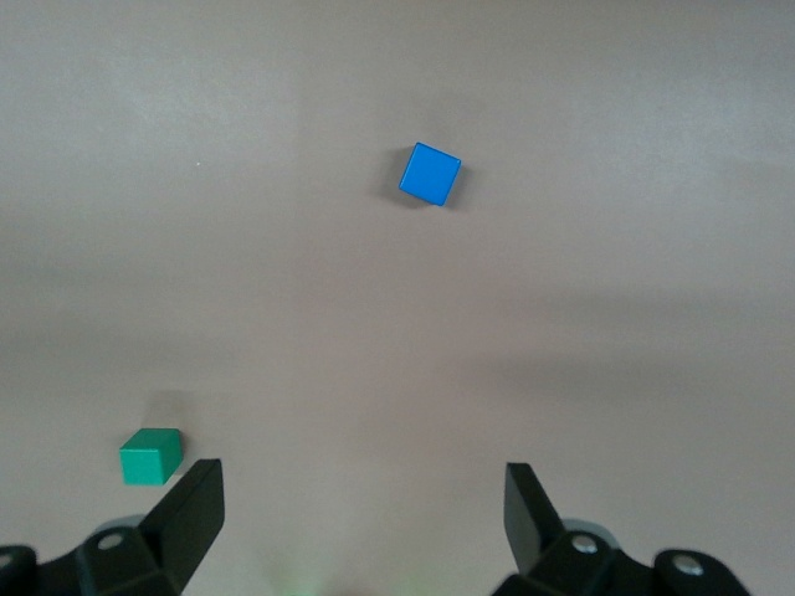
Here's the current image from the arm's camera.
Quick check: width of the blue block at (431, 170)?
I'd estimate 4.9 cm.
